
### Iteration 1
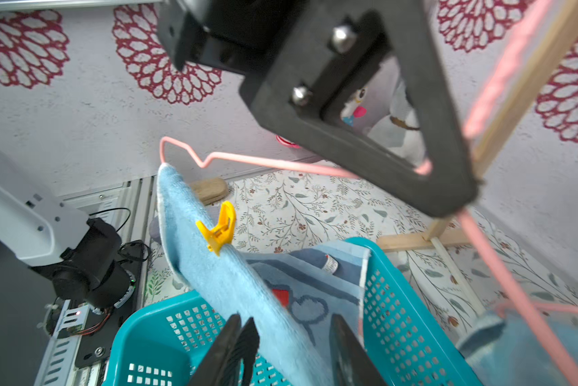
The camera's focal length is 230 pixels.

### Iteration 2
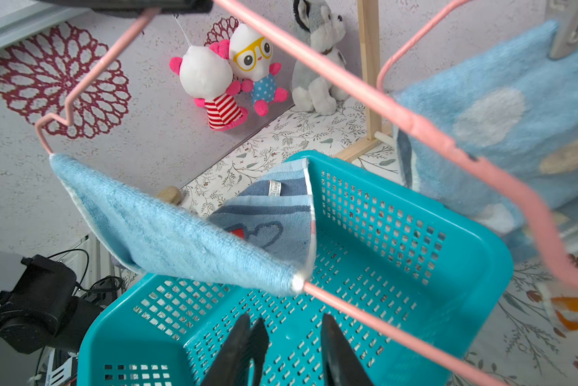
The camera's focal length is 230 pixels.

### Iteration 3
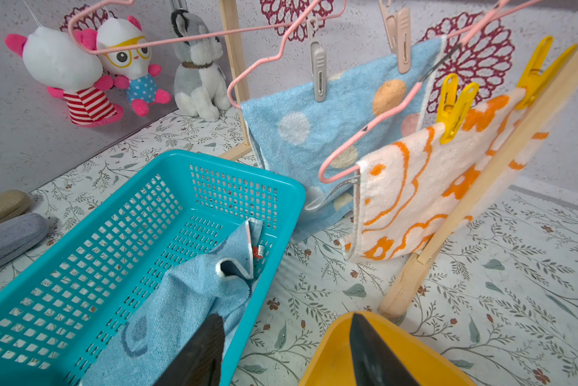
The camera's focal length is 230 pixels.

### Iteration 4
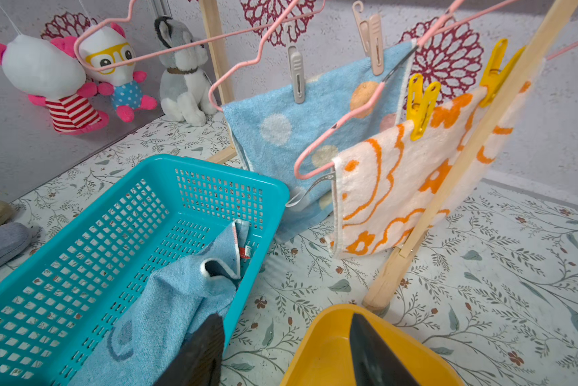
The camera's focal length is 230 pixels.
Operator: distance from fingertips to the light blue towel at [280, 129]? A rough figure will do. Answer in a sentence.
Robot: Measured from the fingertips, the light blue towel at [280, 129] is 10 inches away.
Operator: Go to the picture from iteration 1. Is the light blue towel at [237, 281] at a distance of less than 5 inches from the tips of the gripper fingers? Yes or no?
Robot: Yes.
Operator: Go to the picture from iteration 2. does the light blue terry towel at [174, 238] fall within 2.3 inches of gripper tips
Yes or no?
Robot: No.
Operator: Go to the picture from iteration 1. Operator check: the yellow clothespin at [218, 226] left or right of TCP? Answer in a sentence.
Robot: Relative to the gripper, the yellow clothespin at [218, 226] is on the left.
